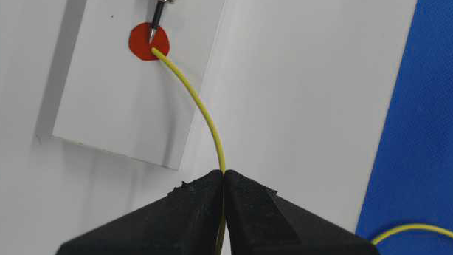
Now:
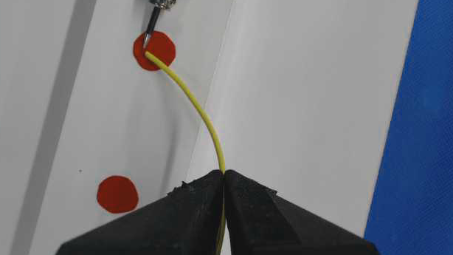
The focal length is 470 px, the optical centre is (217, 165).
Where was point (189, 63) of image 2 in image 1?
out of view
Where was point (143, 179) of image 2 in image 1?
[174, 27]
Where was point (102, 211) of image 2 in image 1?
[133, 59]
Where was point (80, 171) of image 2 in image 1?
[112, 17]
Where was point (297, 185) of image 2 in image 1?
[324, 50]
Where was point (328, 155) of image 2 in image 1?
[356, 21]
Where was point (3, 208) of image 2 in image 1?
[33, 63]
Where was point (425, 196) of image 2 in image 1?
[450, 69]
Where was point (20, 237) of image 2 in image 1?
[50, 92]
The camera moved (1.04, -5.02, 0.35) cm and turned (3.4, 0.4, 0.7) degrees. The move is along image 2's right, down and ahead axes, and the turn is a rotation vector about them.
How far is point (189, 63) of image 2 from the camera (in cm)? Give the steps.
Same point in image 1: out of view, so can't triangulate
Estimated depth ≈ 19.1 cm
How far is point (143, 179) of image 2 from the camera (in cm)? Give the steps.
Same point in image 1: (174, 27)
Lens distortion: small
With the camera's turn undone = (174, 27) rotated by (-3.4, -0.4, -0.7) degrees = (170, 57)
Shift in y = 57 - 179 = -122 px
Pixels from centre = 57 - 165 = -108 px
Depth = (focal length · move down - pixels from centre · move ahead) / shift = (470 · (-5.02) - (-108) · 0.35) / (-122) = (-2359.4 - (-37.8)) / (-122) = -2321.6 / (-122) = 19.0 cm
